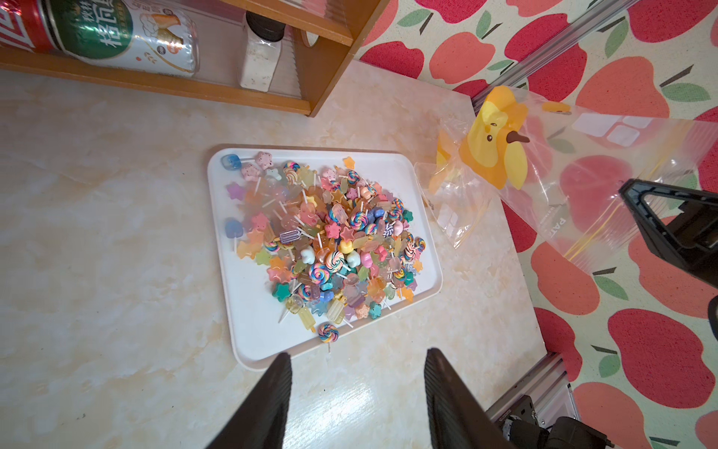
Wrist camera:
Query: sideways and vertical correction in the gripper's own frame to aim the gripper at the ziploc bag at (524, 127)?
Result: right by 19.5 cm, up by 4.7 cm
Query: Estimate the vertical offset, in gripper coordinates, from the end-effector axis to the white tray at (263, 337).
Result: down by 17.6 cm
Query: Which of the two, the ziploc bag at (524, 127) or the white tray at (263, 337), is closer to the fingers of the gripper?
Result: white tray
